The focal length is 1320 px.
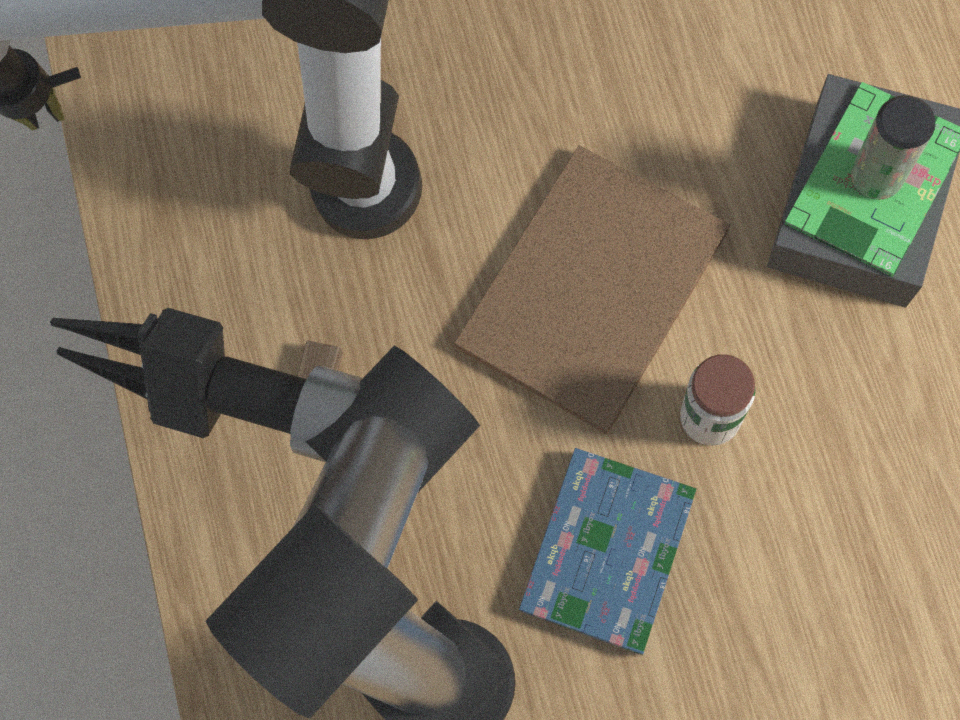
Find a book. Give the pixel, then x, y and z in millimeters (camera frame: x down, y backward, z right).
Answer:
[860, 215], at (-145, -1323, 382)

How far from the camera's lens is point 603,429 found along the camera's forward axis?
4.445 ft

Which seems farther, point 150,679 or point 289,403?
point 150,679

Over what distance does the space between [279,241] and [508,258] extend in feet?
0.846

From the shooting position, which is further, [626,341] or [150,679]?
[150,679]

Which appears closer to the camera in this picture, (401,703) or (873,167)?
(401,703)

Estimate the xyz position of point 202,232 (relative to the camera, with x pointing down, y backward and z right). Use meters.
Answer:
(-0.142, -1.467, -0.309)

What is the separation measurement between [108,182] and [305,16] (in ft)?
1.926

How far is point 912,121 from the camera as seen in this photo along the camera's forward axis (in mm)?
1202

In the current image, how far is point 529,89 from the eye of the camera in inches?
58.18

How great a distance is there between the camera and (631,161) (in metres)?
1.446

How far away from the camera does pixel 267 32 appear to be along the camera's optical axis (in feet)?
4.999

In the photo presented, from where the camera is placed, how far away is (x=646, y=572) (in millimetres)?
1305

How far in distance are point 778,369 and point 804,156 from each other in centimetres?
22.1

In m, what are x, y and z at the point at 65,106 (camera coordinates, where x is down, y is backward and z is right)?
(-0.292, -1.522, -0.478)

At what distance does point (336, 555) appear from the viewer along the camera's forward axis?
0.813 m

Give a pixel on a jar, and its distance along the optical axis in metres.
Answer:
(717,399), 1.223 metres

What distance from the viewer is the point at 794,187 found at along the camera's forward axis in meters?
1.346

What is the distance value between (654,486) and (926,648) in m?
0.306
